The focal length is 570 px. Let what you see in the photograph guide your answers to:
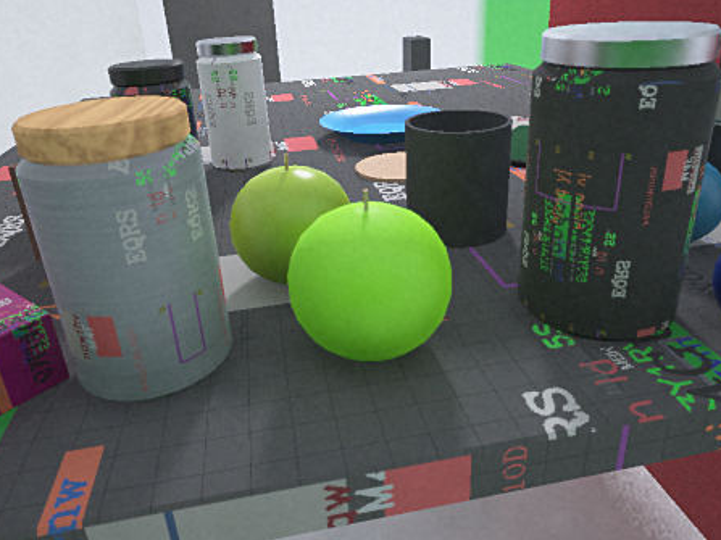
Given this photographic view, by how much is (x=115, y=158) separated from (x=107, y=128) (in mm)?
13

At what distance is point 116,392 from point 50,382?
0.05 m

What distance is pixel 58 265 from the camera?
0.790ft

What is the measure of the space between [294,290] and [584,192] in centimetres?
14.6

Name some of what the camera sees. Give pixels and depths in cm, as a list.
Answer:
- jar (615, 173): 25.6 cm
- plate (373, 123): 76.2 cm

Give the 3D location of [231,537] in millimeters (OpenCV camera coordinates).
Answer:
(-52, 107, 235)

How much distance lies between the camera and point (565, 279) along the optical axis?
0.29 m

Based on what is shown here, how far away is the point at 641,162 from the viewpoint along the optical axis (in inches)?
9.89

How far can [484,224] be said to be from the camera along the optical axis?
0.41m

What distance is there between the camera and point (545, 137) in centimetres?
27.3

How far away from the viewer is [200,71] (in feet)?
1.84

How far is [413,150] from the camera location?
39.8cm

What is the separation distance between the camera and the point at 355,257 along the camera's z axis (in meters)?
0.26

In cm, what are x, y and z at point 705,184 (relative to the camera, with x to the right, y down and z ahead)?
(22.1, -5.6, 36.2)
